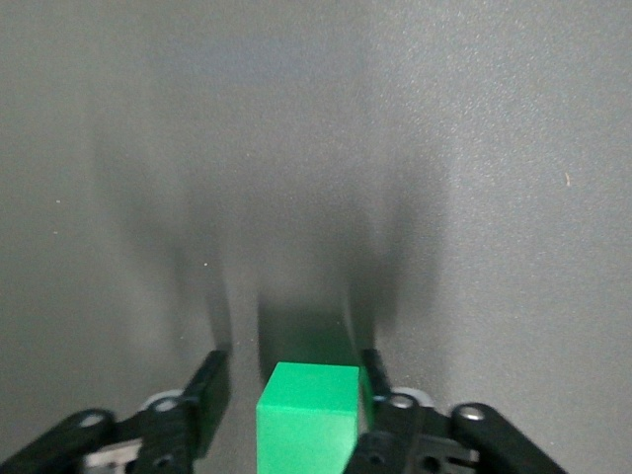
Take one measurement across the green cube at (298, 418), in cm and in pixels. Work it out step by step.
True size: about 3.4 cm
Edge pixels: (257, 418), (357, 418)
Size in pixels = 357 - 257 = 100 px
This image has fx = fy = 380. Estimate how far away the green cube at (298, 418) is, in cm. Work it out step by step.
Depth = focal length * true size / size in pixels = 380 * 3.4 / 100 = 12.9 cm
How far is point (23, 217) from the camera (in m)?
0.169
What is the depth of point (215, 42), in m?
0.149
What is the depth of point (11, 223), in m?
0.170
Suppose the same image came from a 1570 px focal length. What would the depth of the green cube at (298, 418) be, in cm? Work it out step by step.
Depth = focal length * true size / size in pixels = 1570 * 3.4 / 100 = 53.4 cm
